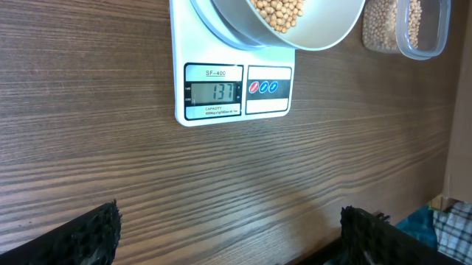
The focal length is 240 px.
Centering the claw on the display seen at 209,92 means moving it 0.027 meters to the left and 0.003 meters up.
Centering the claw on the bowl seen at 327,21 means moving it 0.090 meters to the right and 0.068 meters up.
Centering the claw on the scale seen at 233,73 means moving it 0.003 meters to the left and 0.018 meters up.
